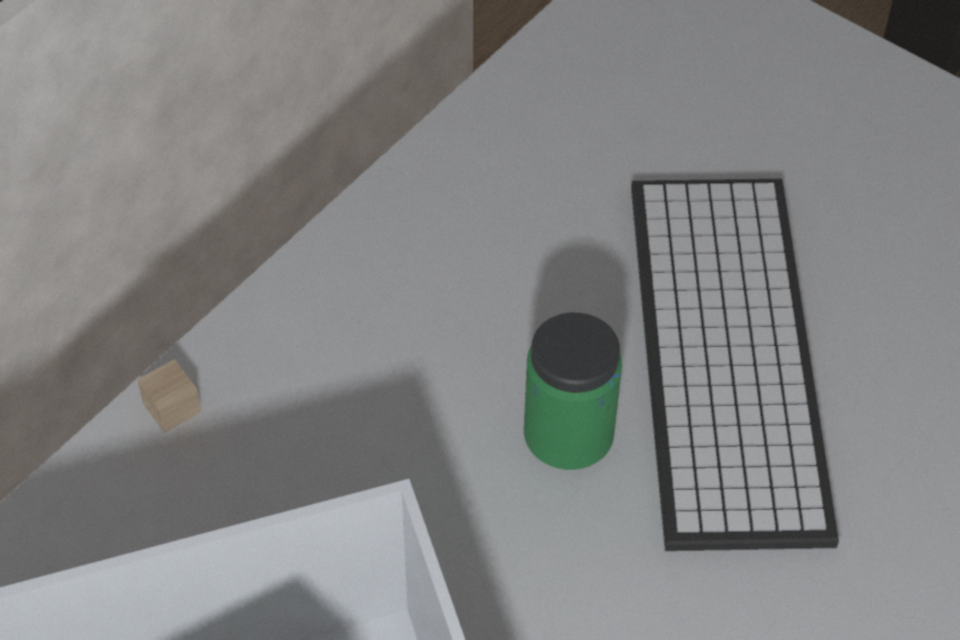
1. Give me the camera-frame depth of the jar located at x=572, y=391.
1.41m or so.
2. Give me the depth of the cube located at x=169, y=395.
1.49m or so.
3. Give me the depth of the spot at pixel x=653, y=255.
1.60m or so.
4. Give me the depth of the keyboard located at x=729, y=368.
1.53m or so.
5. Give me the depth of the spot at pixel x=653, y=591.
1.43m or so.
